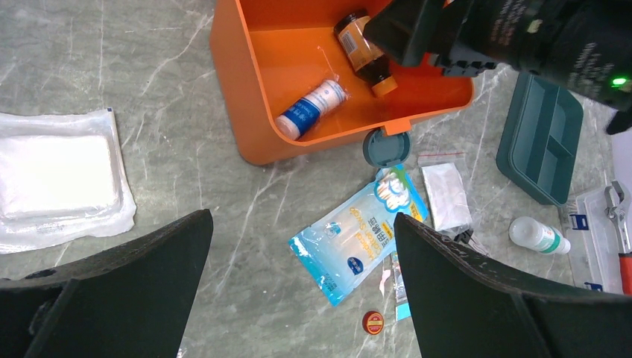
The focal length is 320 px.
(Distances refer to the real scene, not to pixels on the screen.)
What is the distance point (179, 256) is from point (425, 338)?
90 millimetres

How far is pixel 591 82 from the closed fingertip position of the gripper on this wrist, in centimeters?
17.8

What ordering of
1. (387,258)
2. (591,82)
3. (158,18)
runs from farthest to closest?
(387,258) → (158,18) → (591,82)

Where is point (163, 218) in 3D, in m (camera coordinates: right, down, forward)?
(-0.141, 0.035, 0.298)

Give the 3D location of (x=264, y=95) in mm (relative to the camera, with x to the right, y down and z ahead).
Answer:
(-35, -59, 222)

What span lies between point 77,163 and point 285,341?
255mm

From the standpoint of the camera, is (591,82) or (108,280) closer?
(108,280)

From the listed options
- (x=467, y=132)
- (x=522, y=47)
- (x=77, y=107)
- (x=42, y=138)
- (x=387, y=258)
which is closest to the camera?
(x=522, y=47)

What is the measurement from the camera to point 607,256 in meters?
0.536

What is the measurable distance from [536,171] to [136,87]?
1.898 feet

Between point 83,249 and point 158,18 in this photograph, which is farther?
point 158,18

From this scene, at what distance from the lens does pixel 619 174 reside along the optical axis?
0.680 meters

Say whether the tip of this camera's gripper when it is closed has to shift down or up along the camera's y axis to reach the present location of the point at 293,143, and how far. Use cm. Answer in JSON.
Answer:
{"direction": "up", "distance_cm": 4.4}

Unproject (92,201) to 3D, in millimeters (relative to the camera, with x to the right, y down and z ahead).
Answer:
(-184, 17, 263)

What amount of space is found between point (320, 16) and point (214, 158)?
0.207 m

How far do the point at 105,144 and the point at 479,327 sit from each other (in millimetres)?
298

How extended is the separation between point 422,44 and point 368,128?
7.5 centimetres

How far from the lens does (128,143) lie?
0.292 metres

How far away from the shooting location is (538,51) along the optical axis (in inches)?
7.61

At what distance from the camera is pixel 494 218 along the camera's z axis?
49.2 centimetres

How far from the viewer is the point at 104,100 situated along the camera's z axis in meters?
0.288

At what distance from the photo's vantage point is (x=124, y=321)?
82 millimetres

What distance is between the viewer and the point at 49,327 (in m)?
0.059

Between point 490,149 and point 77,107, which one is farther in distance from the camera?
point 490,149

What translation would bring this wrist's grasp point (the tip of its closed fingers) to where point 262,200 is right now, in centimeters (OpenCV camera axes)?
(-4.9, 0.3, 19.2)

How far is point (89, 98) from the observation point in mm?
283

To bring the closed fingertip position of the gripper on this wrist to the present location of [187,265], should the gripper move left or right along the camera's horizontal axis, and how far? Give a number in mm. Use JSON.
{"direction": "left", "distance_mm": 42}
